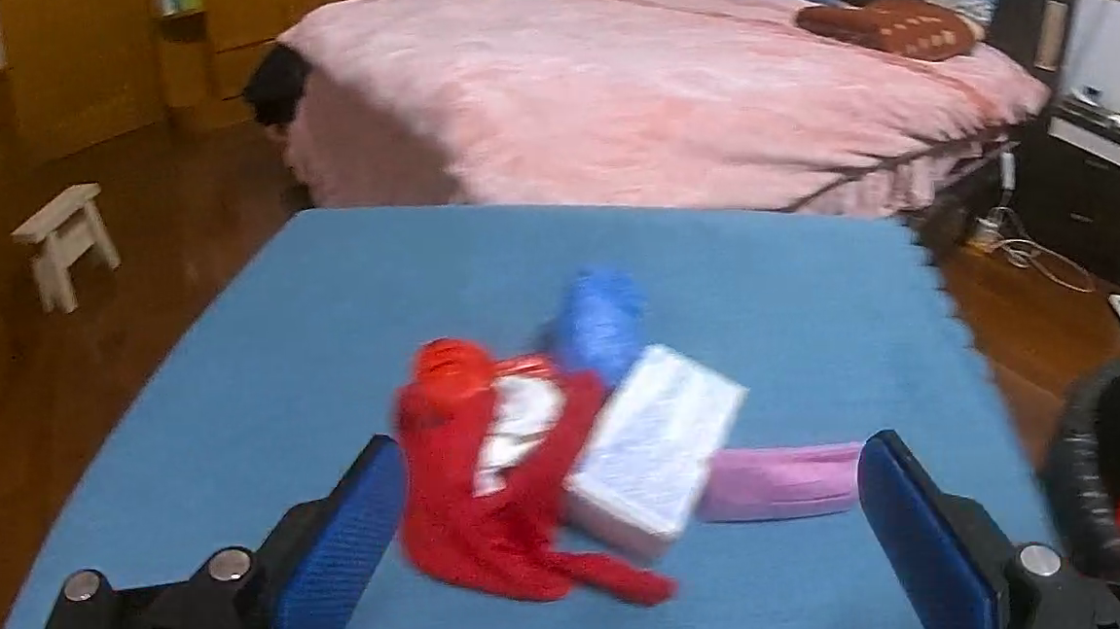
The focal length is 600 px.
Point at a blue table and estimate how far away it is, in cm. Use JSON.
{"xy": [731, 290], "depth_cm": 44.0}
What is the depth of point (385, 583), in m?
0.222
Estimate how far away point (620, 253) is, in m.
0.480
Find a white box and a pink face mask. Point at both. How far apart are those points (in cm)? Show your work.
White box: pixel (658, 450), depth: about 26.1 cm
Pink face mask: pixel (779, 479), depth: about 25.1 cm
Offset across the image: about 5.6 cm
Depth offset = 26.1 - 25.1 = 1.0 cm
Total distance = sqrt(offset across the image^2 + depth offset^2) = sqrt(5.6^2 + 1.0^2) = 5.7 cm
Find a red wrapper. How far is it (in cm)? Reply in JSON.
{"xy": [447, 492], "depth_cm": 22.6}
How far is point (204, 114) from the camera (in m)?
2.321
